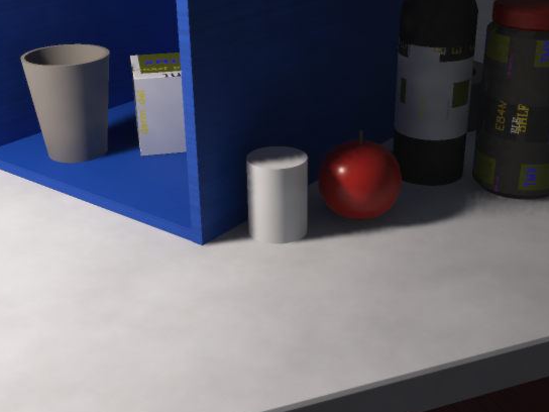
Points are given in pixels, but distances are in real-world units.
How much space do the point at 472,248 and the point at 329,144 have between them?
0.550ft

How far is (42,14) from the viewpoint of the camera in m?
0.72

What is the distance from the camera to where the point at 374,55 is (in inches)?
27.18

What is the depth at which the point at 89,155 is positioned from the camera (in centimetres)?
68.5

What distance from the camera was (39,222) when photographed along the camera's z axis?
60.2 cm

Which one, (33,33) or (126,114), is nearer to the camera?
(33,33)

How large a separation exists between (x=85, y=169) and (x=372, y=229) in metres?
0.25

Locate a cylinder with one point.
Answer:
[277,194]

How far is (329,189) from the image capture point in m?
0.58

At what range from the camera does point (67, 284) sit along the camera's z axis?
0.52 meters

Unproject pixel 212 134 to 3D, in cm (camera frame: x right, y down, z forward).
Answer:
(-4.2, -4.9, 54.2)

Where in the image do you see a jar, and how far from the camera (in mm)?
(529, 94), 585 mm

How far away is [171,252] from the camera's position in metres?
0.56

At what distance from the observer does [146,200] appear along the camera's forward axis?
24.10 inches

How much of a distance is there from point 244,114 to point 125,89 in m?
0.30

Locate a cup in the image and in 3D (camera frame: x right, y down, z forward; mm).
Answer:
[71, 99], at (-167, -88, 653)

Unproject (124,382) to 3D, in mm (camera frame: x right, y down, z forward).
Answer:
(-81, 95, 426)

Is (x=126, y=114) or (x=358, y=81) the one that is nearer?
(x=358, y=81)

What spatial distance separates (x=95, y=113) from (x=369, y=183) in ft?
0.83
